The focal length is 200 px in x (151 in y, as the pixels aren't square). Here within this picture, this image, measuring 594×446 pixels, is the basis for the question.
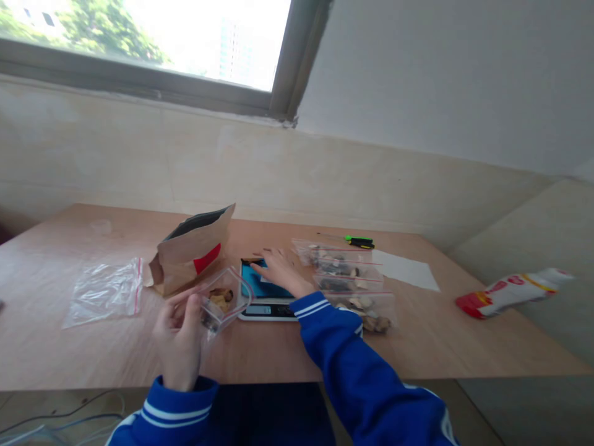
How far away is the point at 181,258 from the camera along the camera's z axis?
28.1 cm

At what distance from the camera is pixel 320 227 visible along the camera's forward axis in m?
0.745

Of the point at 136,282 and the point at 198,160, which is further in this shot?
the point at 198,160

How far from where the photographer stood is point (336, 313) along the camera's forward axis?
30.9cm

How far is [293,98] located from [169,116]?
28.6 centimetres

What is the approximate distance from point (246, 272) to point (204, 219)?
21.7 cm

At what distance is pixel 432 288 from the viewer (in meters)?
0.582

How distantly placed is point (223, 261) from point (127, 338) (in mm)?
241

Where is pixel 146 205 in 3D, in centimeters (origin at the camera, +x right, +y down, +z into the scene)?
(-45.2, -6.9, 53.7)

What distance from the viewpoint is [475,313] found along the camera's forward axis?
0.514 metres

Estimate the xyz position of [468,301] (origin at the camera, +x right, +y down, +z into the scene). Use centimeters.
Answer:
(39.4, 24.5, 52.8)

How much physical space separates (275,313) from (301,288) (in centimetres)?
10.8

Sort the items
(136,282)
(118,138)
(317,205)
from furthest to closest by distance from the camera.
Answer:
(317,205)
(118,138)
(136,282)

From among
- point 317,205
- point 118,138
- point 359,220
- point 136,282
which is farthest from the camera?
point 359,220

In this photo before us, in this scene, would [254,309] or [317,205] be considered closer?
[254,309]

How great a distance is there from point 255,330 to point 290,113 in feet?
2.008

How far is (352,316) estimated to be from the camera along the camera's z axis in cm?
31.0

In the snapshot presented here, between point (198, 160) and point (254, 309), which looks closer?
point (254, 309)

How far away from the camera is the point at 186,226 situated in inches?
9.97

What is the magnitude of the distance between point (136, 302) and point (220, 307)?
6.69 inches

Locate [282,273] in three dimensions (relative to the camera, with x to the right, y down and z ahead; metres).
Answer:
(-0.026, 0.121, 0.352)

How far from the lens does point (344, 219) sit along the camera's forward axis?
76.0cm

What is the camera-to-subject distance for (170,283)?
32.8 centimetres
